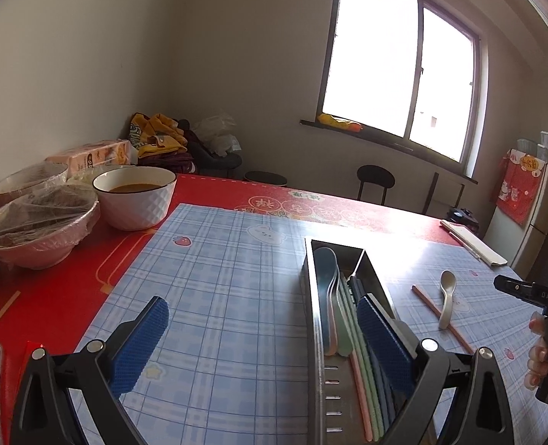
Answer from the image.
Input: What depth would a depth sensor at the camera report for the steel utensil box located at <314, 319> (m)? Answer in JSON.
Output: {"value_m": 0.186}
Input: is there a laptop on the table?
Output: no, there isn't
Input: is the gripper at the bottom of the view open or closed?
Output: it's open
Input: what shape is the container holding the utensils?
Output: it's a long rectangle with an open top.
